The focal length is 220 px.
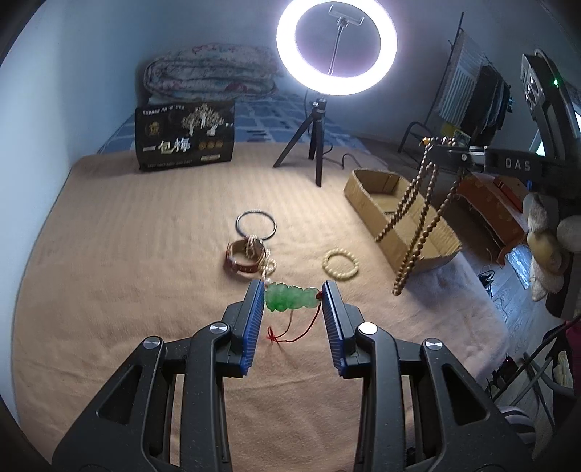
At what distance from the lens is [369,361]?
0.213ft

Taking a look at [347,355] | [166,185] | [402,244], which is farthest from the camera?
[166,185]

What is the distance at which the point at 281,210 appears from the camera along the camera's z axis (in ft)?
1.39

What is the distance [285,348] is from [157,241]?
9.81 inches

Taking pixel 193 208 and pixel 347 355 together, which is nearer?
pixel 347 355

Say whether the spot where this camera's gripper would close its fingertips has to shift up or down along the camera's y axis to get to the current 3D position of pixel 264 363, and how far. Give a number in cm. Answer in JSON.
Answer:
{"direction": "down", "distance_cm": 12.2}

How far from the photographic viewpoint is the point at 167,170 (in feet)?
1.47

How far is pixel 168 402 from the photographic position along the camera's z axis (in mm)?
50

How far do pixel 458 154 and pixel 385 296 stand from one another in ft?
0.82

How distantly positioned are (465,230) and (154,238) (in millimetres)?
1651

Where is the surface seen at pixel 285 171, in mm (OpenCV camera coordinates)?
(-14, -142, 537)

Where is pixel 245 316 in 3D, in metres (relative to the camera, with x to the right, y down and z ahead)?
(-0.019, 0.036, 0.086)

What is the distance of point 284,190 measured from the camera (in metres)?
0.47

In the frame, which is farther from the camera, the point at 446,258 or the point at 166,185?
the point at 166,185

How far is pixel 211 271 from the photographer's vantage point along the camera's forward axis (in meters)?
0.30

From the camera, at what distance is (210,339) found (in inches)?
2.79

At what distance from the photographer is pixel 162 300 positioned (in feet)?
0.81

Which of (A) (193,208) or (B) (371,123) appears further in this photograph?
(B) (371,123)

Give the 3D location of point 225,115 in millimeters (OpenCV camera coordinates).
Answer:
(-150, -260, 449)

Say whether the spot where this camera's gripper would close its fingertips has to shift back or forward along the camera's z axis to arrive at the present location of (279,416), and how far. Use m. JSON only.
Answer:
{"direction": "forward", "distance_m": 0.049}

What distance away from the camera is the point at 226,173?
48.0cm

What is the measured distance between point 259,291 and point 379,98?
7.156ft

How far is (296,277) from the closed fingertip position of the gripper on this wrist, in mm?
194

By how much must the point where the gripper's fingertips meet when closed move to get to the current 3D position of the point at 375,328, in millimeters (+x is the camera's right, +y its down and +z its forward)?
(33, 4, -54)

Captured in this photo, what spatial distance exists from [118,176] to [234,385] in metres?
0.49

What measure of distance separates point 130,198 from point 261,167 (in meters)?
0.31

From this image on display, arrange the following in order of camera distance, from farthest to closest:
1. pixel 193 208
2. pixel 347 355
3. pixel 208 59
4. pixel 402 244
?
pixel 208 59 > pixel 193 208 > pixel 402 244 > pixel 347 355
